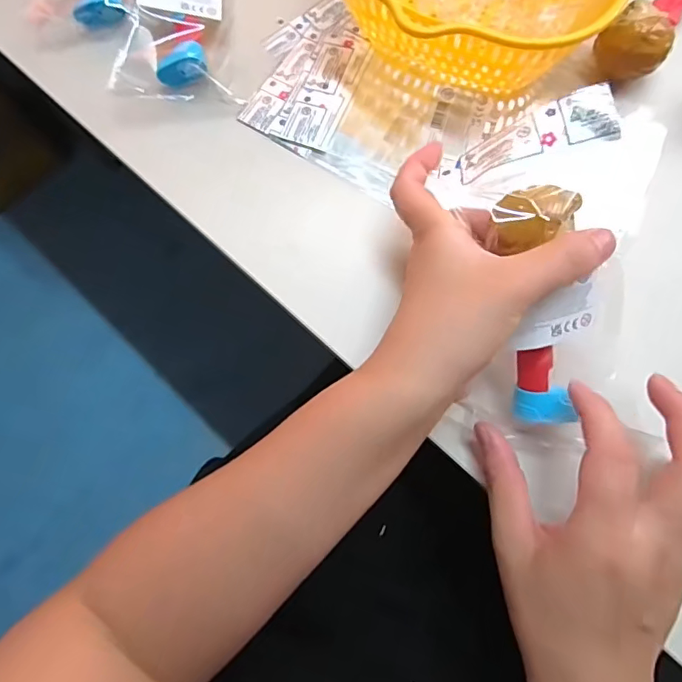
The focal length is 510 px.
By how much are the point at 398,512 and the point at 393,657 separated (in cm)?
10.1

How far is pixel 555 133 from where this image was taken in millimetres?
250

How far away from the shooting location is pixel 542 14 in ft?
1.161

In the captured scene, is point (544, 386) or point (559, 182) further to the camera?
point (559, 182)

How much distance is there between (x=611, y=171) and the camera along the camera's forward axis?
0.354 m

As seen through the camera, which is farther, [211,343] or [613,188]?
[211,343]

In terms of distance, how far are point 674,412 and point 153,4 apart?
16.29 inches

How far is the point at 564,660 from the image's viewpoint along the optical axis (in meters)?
0.241

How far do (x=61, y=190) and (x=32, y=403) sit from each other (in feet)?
1.763

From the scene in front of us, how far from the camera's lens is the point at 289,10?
381 mm

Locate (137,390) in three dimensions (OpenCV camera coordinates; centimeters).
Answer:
(-53.6, 12.3, 135.3)

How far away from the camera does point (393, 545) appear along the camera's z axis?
43.9cm

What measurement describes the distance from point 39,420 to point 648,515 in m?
1.392

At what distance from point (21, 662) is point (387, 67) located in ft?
1.357

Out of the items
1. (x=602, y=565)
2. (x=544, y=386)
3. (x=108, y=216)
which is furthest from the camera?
(x=108, y=216)

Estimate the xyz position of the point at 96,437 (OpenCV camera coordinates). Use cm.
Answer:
(-62.4, 23.9, 132.4)

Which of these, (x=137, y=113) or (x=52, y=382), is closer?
(x=137, y=113)

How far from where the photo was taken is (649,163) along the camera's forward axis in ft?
1.109

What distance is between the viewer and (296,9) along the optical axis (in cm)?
38.1

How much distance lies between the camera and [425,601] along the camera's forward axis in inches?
16.71

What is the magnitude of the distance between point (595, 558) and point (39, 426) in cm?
137.8

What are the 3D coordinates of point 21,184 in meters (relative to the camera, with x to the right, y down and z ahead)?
(-0.770, -0.379, 1.181)

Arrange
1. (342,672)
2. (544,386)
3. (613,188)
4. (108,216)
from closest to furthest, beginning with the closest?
(544,386) < (613,188) < (342,672) < (108,216)
